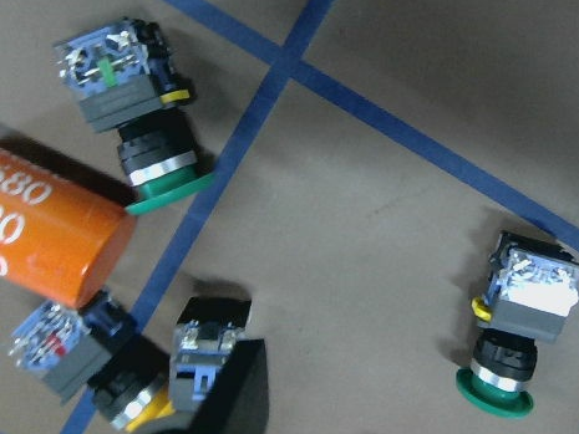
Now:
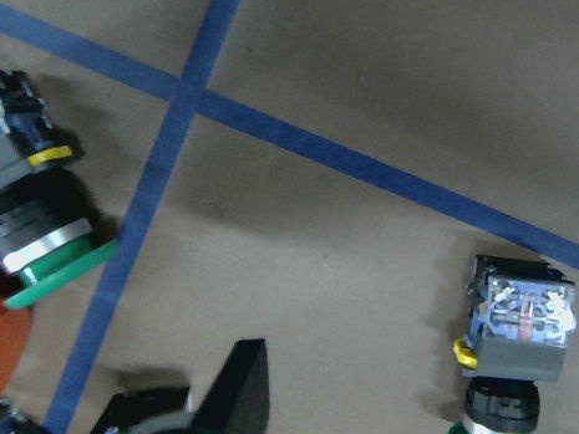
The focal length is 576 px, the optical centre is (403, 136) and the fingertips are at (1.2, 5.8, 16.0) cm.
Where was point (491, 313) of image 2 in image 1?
[509, 279]
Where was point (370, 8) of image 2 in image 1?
[446, 10]
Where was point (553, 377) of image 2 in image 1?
[552, 339]
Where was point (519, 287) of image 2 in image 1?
[535, 261]
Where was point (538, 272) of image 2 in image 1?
[552, 252]
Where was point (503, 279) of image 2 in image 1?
[523, 252]
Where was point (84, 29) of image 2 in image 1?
out of view
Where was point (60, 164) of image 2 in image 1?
[179, 104]
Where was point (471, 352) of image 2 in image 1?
[486, 308]
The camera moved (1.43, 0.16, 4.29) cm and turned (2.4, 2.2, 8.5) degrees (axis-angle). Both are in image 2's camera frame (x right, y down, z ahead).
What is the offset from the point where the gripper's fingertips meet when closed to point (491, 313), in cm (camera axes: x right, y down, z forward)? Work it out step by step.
Same point in image 1: (509, 279)
Lens distortion: small
With the camera's turn undone = (509, 279) rotated by (-2.4, -2.2, -8.5) degrees = (509, 288)
Shift in y = 288 − 313 = -25 px
Pixels from centre = 288 − 136 = 152 px
Depth = (focal length × move down − pixels from centre × move ahead) ÷ shift = (576 × 0.16 − 152 × 4.29) ÷ (-25) = (92.16 − 652.08) ÷ (-25) = -559.92 ÷ (-25) = 22.4 cm
Right of the camera = (x − centre x) × depth ÷ focal length = (491 − 403) × 22.4 ÷ 576 = 3.4 cm
Down from the camera = (y − centre y) × depth ÷ focal length = (313 − 136) × 22.4 ÷ 576 = 6.9 cm
Offset = (right, down, depth) − fingertips = (3.4, 6.9, 22.4) − (1.2, 5.8, 16.0) = (2.2, 1.1, 6.4) cm
Between the fingers? no
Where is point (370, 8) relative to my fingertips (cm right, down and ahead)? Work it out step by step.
Same point in image 1: (446, 10)
Lens distortion: small
With the camera's turn undone = (446, 10) rotated by (-2.4, -2.2, -8.5) degrees = (407, 32)
Shift in x = 407 − 370 = 37 px
Pixels from centre = 407 − 403 = 4 px
Depth = (focal length × move right − pixels from centre × move ahead) ÷ shift = (576 × 1.43 − 4 × 4.29) ÷ 37 = (823.68 − 17.16) ÷ 37 = 806.52 ÷ 37 = 21.8 cm
Right of the camera = (x − centre x) × depth ÷ focal length = (370 − 403) × 21.8 ÷ 576 = -1.2 cm
Down from the camera = (y − centre y) × depth ÷ focal length = (8 − 136) × 21.8 ÷ 576 = -4.8 cm
Offset = (right, down, depth) − fingertips = (-1.2, -4.8, 21.8) − (1.2, 5.8, 16.0) = (-2.4, -10.6, 5.8) cm
Between the fingers? no
